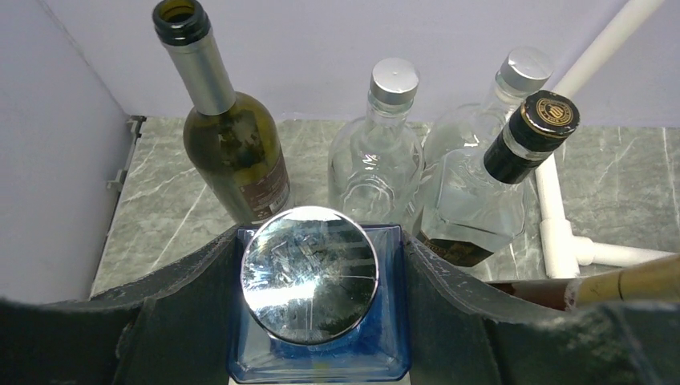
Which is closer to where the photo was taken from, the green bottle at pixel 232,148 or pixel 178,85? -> the green bottle at pixel 232,148
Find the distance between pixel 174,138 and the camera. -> 49.5 centimetres
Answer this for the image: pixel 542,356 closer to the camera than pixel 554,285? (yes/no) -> yes
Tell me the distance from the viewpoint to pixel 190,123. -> 25.5 centimetres
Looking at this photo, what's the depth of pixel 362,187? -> 32.6 centimetres
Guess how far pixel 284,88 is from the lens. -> 46.7 centimetres
